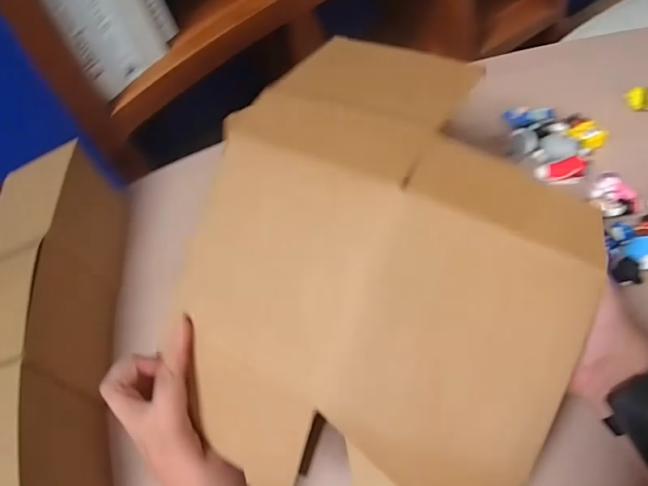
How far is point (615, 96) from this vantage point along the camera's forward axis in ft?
1.798

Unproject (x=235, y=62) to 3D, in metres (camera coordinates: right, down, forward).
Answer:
(-0.160, -0.298, 0.790)

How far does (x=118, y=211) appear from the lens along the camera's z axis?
25.23 inches

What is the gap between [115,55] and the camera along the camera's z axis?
0.697 meters

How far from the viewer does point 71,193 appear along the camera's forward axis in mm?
552

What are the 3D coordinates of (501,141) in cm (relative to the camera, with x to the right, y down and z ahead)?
(20.9, -12.3, 55.7)

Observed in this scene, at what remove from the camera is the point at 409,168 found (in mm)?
307

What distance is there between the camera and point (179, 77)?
2.446ft

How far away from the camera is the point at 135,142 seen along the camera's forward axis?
758mm

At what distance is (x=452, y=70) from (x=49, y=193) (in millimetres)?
470

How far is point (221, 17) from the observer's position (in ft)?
2.496

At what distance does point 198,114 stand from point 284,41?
191mm

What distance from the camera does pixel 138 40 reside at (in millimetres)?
709

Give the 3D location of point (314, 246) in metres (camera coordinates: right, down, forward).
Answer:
(-0.006, 0.002, 0.318)
